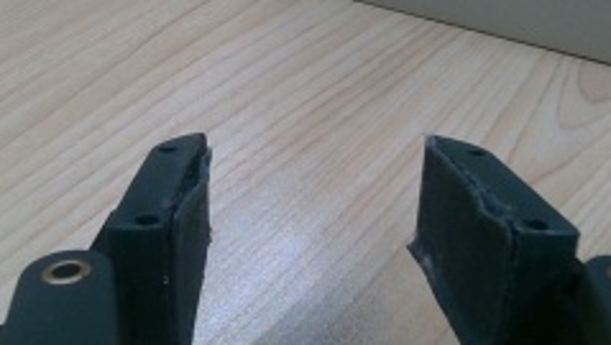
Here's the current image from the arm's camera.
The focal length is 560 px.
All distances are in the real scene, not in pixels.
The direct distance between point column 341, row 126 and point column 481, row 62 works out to 5.3 centimetres.
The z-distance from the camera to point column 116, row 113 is 16.9 centimetres.
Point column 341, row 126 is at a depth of 16.4 centimetres.
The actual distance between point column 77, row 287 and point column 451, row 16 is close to 16.2 centimetres.
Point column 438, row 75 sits 17.8 centimetres from the camera.
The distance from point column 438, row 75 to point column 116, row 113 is 10.2 centimetres.
